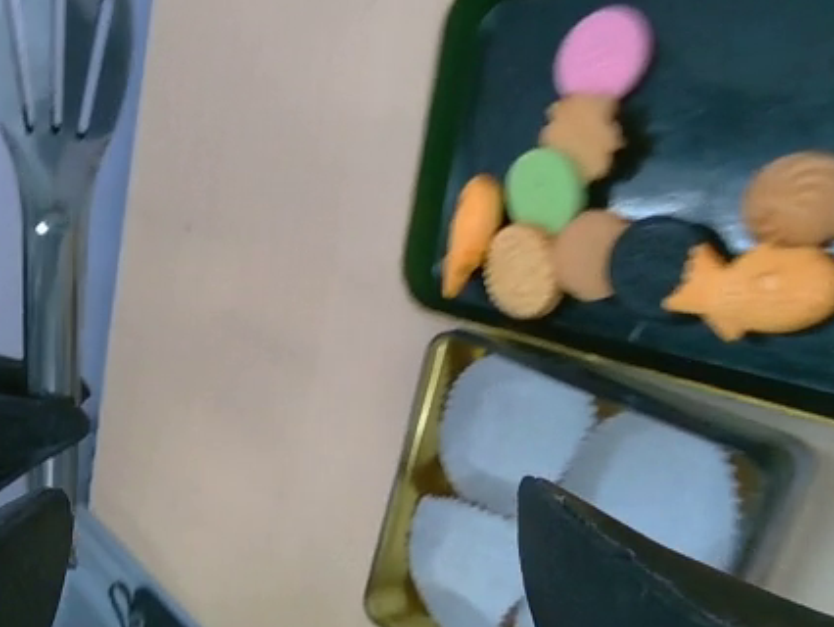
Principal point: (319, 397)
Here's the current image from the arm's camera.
Query: What is the position of the green cookie relative to the gripper's fingertip point, as x, y, z in inches with camera axes x right, y down, z forward?
Result: (4.5, -4.9, 9.0)
